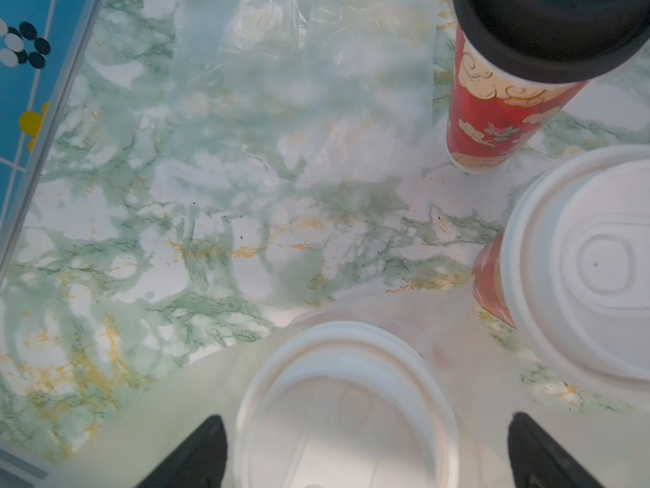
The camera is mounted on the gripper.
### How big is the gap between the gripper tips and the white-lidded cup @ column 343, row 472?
0.031 m in a straight line.

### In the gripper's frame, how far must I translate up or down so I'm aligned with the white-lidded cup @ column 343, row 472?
The gripper should go 0.030 m down.

